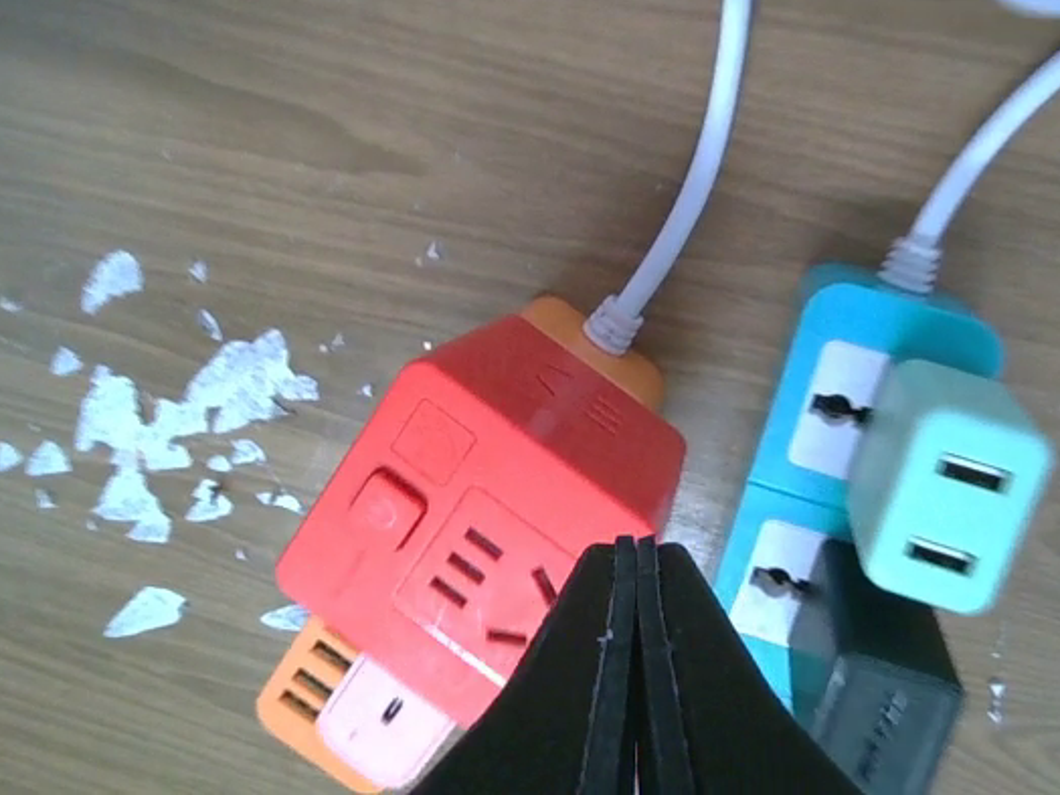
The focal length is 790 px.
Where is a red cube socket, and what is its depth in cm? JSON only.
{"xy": [502, 456], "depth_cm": 14.6}
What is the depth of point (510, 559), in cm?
14.9
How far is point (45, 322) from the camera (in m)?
0.263
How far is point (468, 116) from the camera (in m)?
0.226
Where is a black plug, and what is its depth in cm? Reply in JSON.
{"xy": [866, 648], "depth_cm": 15.9}
